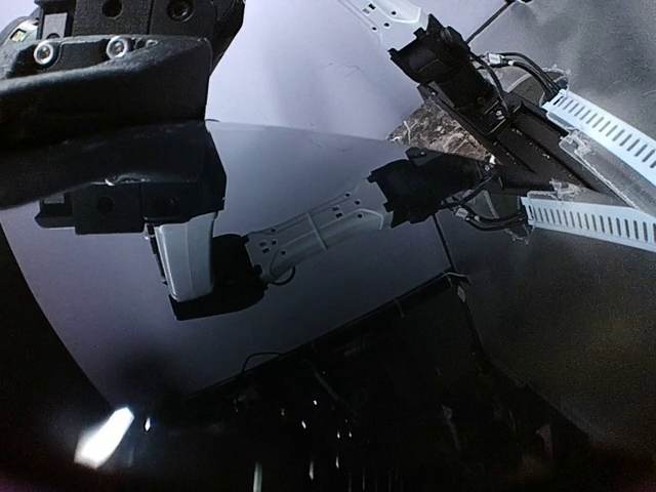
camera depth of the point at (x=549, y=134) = 316 mm
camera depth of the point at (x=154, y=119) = 65 mm
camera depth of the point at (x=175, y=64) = 68 mm
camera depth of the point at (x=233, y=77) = 627 mm
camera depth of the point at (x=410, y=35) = 362 mm
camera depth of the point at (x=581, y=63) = 311 mm
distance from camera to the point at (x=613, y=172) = 232 mm
